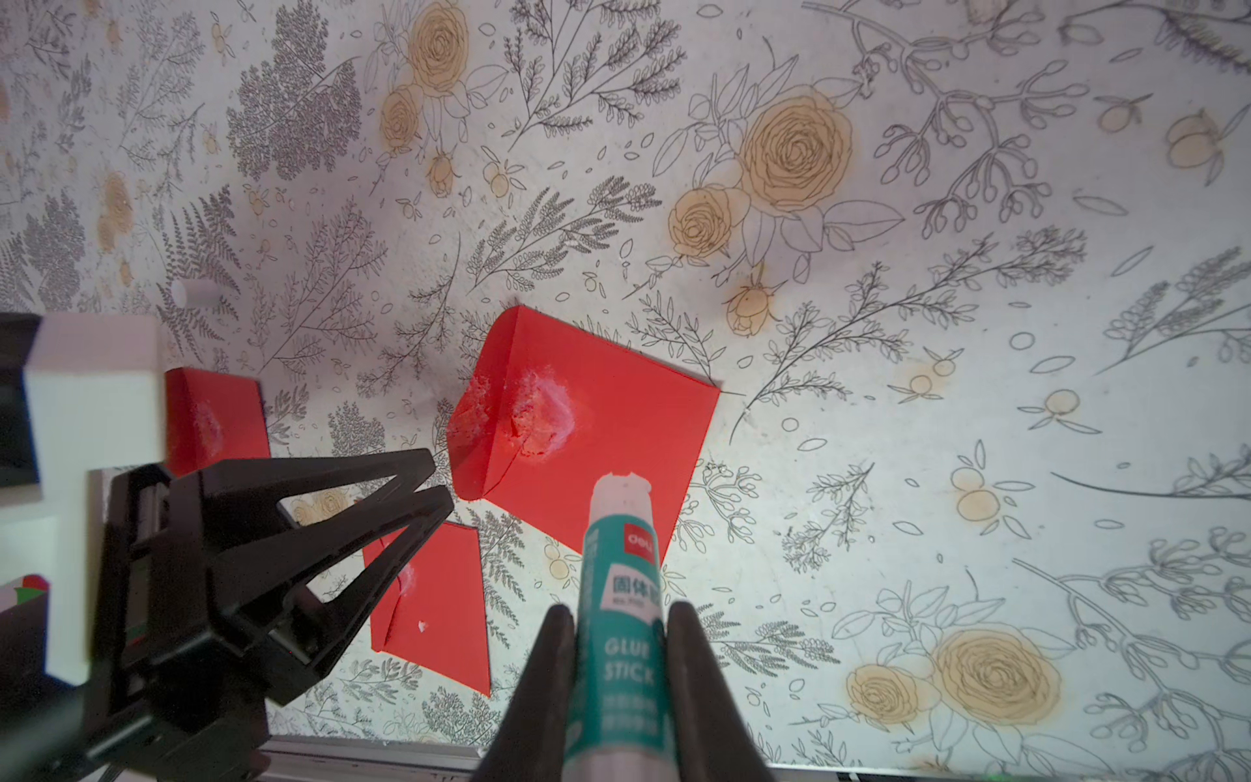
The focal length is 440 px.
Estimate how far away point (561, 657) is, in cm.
6.7
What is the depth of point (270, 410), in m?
0.310
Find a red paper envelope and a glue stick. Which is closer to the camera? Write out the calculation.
Red paper envelope: pixel (571, 411), depth: about 21.8 cm
Glue stick: pixel (619, 731), depth: about 6.1 cm
Compare the depths: 6.1 < 21.8
Closer: glue stick
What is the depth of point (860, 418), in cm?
16.9
